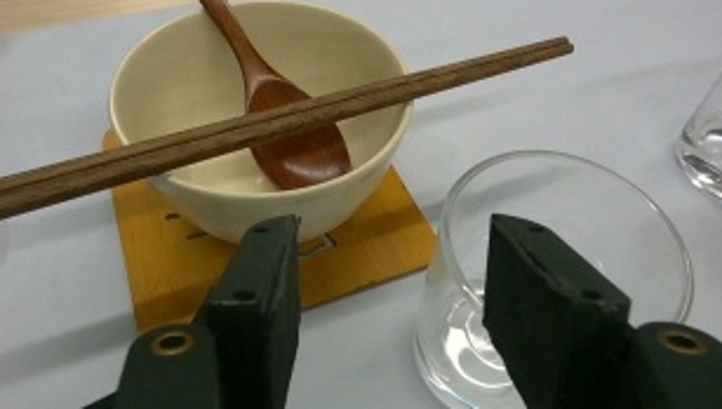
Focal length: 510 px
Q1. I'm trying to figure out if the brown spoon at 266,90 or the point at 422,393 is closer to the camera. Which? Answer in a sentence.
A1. The point at 422,393 sits closer.

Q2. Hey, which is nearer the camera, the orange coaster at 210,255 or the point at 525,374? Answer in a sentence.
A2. The point at 525,374 is nearer.

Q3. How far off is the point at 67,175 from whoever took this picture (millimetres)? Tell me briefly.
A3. Roughly 153 millimeters.

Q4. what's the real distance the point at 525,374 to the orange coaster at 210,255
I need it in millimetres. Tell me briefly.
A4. Just about 176 millimeters.

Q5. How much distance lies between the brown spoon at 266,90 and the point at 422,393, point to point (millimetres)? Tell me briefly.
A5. ~149 millimeters

